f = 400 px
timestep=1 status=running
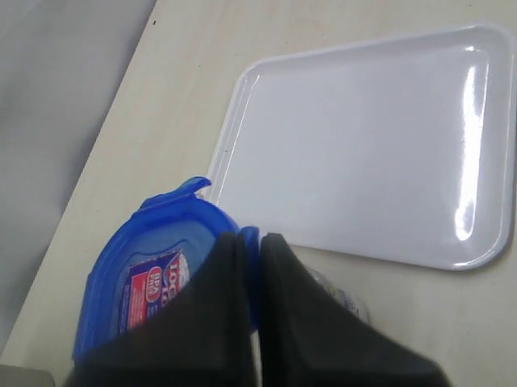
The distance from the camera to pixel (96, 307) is 0.175 meters.
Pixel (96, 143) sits 0.577 meters from the camera.
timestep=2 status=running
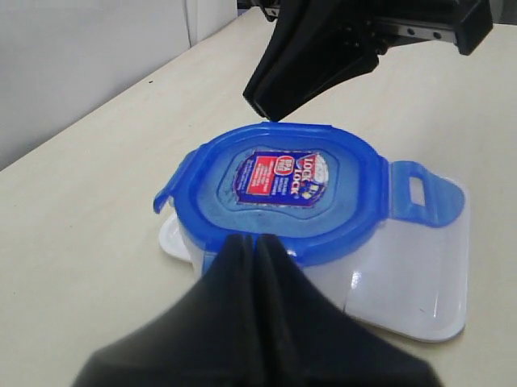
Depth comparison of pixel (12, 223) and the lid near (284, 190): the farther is pixel (12, 223).
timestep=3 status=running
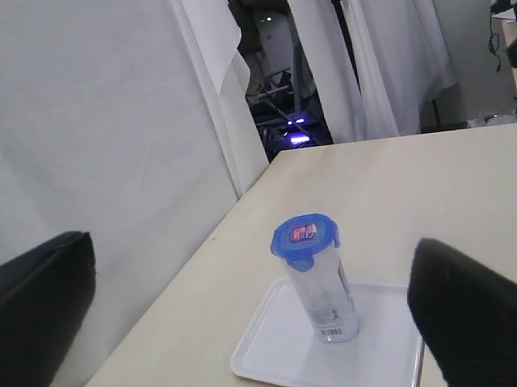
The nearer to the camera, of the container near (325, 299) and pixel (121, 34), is the container near (325, 299).
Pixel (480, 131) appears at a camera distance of 0.930 meters.
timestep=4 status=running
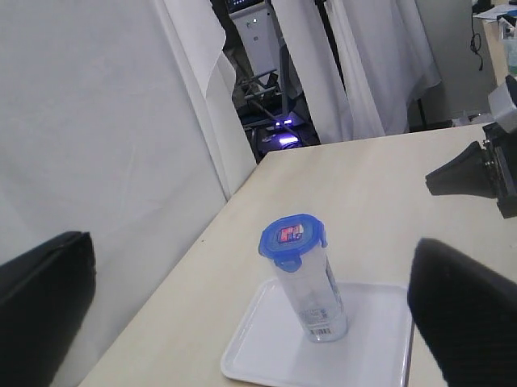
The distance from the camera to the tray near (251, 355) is 0.596 meters.
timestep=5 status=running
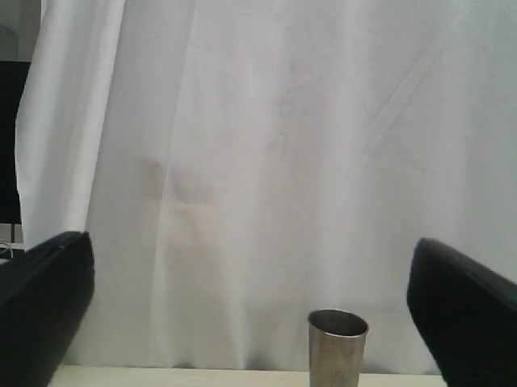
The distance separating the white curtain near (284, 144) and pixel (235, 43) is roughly 0.187 meters.
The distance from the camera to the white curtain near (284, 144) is 0.679 meters.
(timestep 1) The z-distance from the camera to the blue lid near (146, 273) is 0.164 meters.
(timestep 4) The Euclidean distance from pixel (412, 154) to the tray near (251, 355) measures 0.594 meters.
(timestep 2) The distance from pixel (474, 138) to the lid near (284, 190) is 0.396 meters.
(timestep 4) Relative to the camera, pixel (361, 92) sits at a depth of 1.116 meters.
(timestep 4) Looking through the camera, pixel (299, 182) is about 1.015 meters away.
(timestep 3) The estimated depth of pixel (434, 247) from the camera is 0.098 meters.
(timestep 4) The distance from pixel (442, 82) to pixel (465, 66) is 0.153 meters.
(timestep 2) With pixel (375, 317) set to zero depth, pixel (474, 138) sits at 0.173 meters.
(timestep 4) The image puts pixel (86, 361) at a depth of 0.706 meters.
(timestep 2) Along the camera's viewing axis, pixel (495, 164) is 0.428 meters out.
